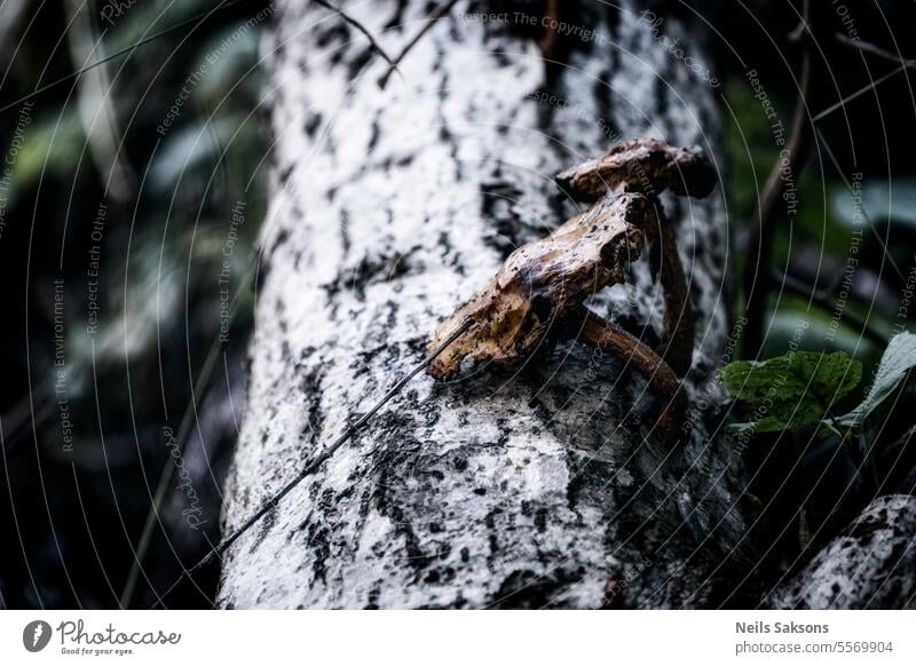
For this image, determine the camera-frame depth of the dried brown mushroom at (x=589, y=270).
8.4 in.
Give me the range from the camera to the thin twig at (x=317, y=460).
9.7 in.
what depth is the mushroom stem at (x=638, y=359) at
9.4 in.
